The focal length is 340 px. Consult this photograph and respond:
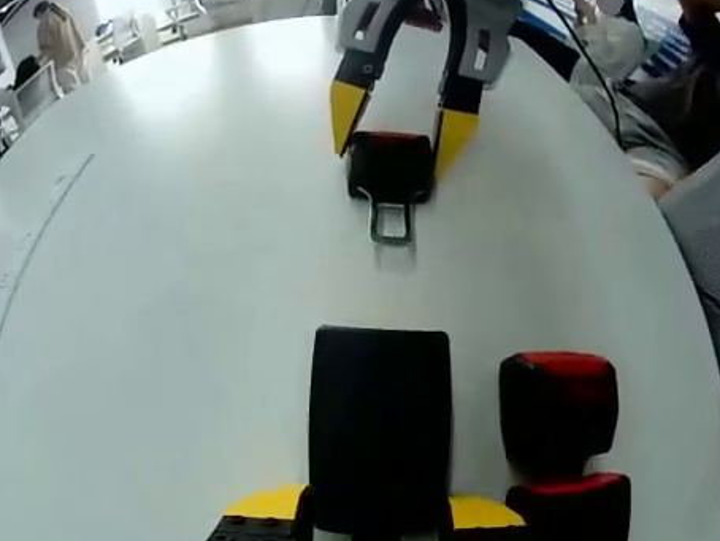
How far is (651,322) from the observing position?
0.152m

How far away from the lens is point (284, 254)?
0.170 meters

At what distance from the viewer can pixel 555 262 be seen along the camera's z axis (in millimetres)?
172

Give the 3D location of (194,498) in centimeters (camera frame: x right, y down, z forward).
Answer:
(-7.1, 9.1, 10.3)

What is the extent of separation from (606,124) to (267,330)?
1.396 feet

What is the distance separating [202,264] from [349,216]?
3.33 inches

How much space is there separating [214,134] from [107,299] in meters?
0.154

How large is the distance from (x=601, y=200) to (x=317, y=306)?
22.7 centimetres

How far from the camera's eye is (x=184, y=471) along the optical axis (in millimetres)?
109

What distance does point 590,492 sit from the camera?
0.078 meters

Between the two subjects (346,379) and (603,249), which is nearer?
(346,379)

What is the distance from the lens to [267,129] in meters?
0.240

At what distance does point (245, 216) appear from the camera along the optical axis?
0.186 m

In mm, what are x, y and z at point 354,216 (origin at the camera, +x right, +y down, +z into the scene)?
(-3, -30, 185)

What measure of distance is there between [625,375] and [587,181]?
16.1cm

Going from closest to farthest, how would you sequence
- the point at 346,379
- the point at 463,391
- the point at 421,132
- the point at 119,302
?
the point at 346,379 < the point at 463,391 < the point at 119,302 < the point at 421,132

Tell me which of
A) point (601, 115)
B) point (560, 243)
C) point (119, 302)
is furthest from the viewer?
point (601, 115)

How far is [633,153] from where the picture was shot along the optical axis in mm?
270

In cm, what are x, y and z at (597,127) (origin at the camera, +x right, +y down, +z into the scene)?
(25.9, -17.6, 28.6)

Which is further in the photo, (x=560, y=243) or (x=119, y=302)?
(x=560, y=243)

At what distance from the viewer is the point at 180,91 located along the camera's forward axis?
311 mm

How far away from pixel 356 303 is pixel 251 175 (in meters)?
0.117

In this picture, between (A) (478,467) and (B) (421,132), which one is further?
(B) (421,132)
